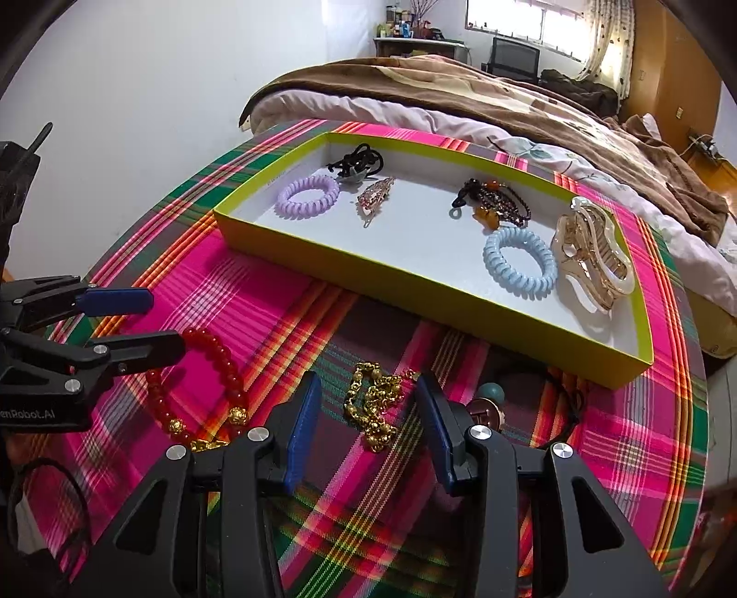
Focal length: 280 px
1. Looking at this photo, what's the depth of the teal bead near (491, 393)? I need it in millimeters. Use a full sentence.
The teal bead near (491, 393) lies at roughly 111 millimeters from the camera.
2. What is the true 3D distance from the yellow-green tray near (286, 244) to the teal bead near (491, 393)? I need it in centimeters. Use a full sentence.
The Euclidean distance from the yellow-green tray near (286, 244) to the teal bead near (491, 393) measures 12.8 centimeters.
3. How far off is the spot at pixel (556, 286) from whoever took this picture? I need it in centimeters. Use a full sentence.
The depth of the spot at pixel (556, 286) is 15.7 centimeters.
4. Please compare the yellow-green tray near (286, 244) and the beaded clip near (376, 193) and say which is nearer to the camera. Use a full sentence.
Of the yellow-green tray near (286, 244) and the beaded clip near (376, 193), the shallower in depth is the yellow-green tray.
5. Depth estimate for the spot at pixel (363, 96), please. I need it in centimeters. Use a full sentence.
The spot at pixel (363, 96) lies at roughly 57.5 centimeters from the camera.
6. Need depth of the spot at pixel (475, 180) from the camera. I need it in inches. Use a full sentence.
Measured from the camera, the spot at pixel (475, 180) is 8.0 inches away.
